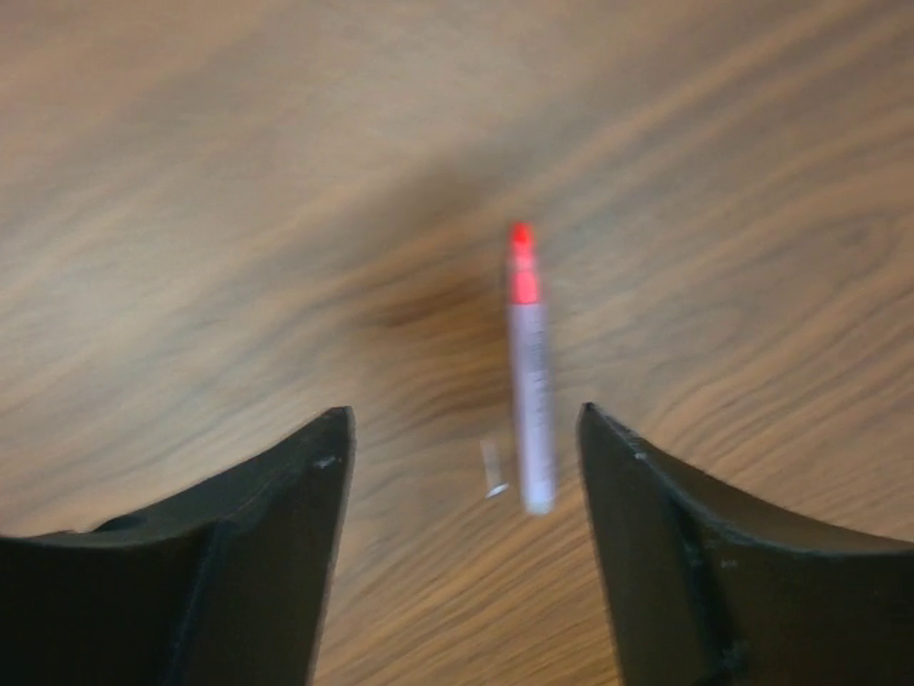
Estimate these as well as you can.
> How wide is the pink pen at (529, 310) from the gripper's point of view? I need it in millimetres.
about 12 millimetres
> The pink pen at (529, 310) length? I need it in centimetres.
about 11 centimetres
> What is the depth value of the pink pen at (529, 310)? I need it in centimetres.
about 19 centimetres
